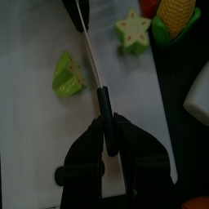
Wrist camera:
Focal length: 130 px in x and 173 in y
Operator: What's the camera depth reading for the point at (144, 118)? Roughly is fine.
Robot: Around 184 millimetres
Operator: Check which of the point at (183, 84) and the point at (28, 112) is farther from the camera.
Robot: The point at (28, 112)
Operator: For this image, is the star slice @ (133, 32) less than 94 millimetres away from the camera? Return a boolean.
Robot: False
